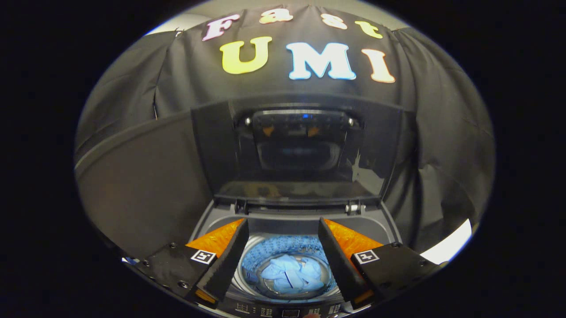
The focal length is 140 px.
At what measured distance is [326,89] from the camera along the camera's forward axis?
612 mm

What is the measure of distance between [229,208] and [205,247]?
221 millimetres

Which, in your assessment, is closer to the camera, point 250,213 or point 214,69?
point 250,213

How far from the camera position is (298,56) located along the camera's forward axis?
0.537 meters

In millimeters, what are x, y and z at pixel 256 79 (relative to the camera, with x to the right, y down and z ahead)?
(-161, -512, 615)

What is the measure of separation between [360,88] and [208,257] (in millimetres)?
857

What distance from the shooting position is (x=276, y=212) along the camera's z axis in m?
0.274

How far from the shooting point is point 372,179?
0.258m

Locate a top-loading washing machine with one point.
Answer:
[380,221]

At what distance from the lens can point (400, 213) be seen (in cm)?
66.9

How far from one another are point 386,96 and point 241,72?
81.3 cm

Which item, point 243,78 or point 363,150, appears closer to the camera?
point 363,150

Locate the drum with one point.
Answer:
(265, 254)

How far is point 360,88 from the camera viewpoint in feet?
1.916

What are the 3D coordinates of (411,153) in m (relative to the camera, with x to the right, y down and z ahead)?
(0.772, -0.080, 0.655)

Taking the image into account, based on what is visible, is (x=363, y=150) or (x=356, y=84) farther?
(x=356, y=84)

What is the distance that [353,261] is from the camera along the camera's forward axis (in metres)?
0.064

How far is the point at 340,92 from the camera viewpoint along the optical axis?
609 mm

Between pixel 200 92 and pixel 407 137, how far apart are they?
1271 millimetres
